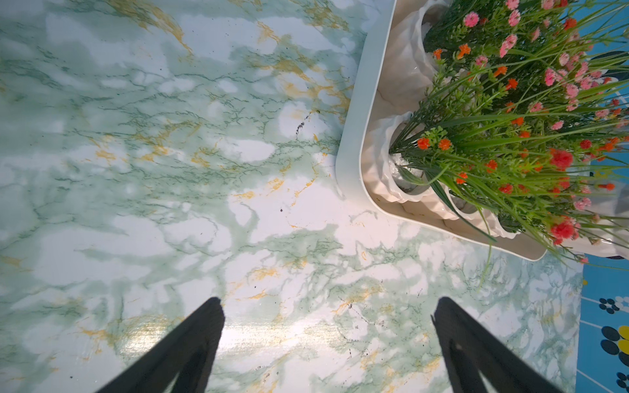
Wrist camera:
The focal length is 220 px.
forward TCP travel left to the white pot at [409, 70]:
21 cm
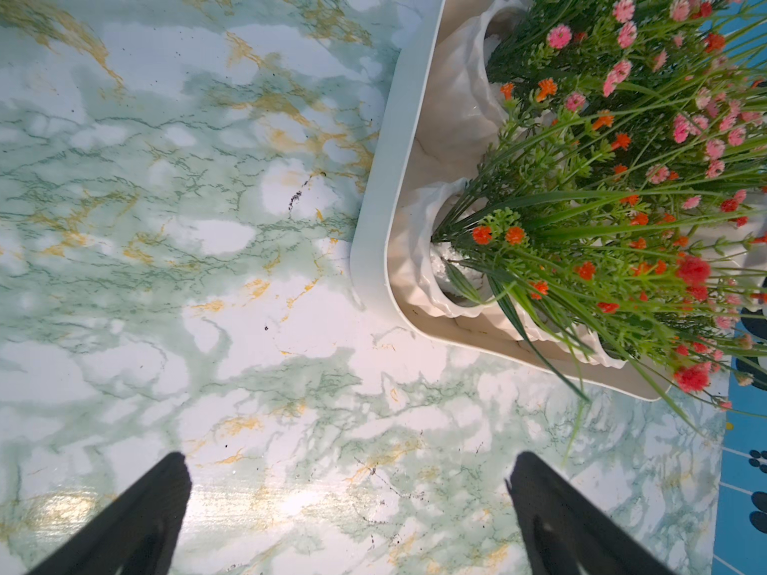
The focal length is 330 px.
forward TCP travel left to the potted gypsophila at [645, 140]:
16 cm
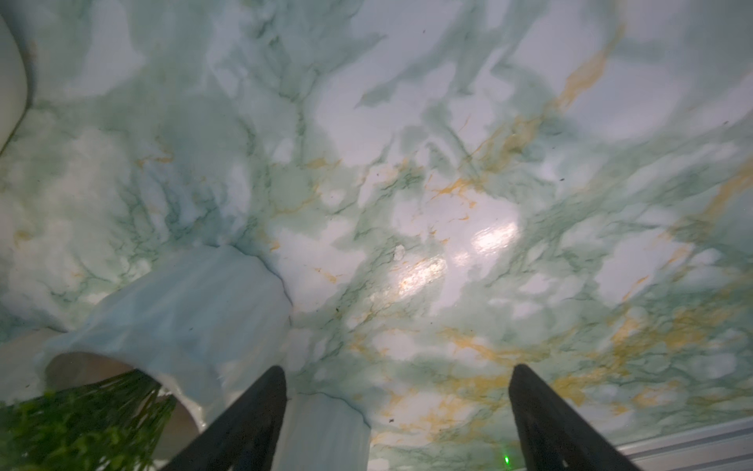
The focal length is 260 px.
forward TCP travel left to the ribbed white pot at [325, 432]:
5 cm
